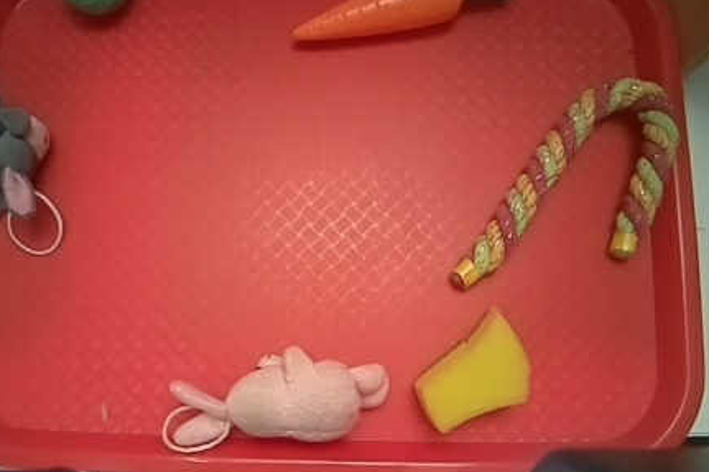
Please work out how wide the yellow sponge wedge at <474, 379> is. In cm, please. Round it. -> Around 4 cm across.
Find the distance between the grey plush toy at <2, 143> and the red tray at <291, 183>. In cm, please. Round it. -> It comes to 17 cm.
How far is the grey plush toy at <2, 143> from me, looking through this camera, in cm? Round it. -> It's roughly 30 cm from the lens.
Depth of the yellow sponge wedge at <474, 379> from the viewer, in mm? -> Estimated at 287 mm.
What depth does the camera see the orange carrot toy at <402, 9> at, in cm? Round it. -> Somewhere near 31 cm.
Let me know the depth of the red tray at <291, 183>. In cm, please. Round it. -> Looks like 32 cm.
